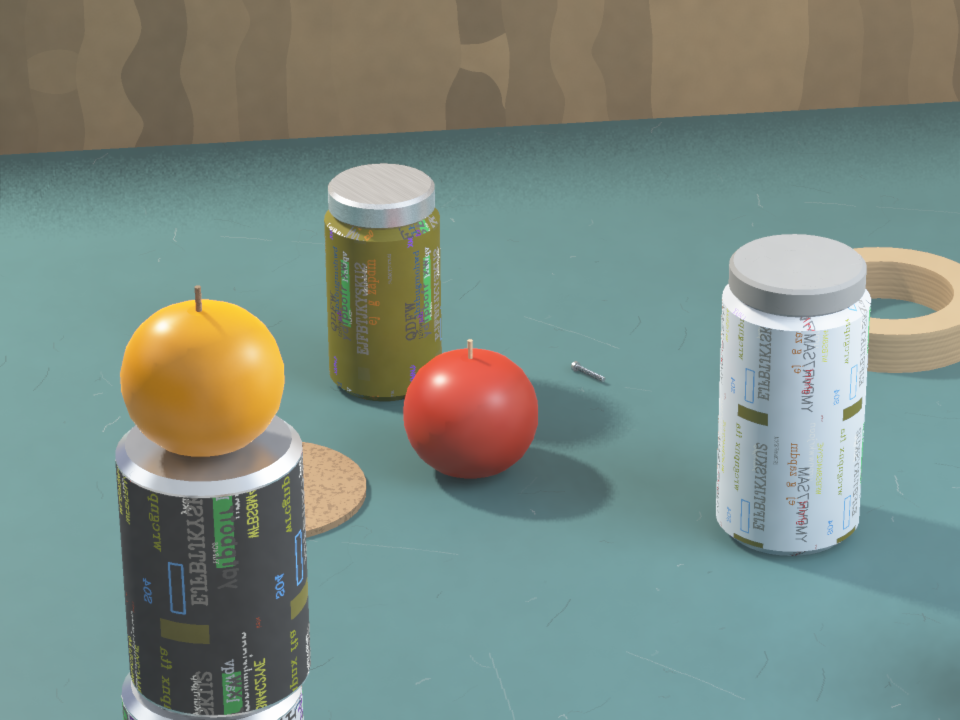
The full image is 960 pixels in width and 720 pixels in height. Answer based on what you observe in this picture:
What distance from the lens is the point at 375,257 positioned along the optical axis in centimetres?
170.8

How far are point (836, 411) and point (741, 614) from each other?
0.110 meters

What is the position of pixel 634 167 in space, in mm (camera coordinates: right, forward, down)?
(99, 2035, -123)

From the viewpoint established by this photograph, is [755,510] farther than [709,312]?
No

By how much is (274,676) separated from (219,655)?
27 mm

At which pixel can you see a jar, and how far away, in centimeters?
(792, 394), 155.5 centimeters

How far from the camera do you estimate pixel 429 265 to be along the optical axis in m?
1.724

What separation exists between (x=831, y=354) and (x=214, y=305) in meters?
0.418

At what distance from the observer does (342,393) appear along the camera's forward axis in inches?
69.42

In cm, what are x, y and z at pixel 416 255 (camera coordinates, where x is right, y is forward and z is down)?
(-3.4, 171.4, -5.6)

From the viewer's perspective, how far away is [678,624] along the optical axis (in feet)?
5.073

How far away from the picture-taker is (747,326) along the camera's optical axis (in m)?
1.550

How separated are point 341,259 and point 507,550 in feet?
0.673

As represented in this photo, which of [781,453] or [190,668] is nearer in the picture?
[190,668]

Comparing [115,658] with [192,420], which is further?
[115,658]

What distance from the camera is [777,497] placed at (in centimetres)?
158.2

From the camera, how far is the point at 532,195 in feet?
6.555

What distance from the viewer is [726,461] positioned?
159.6cm
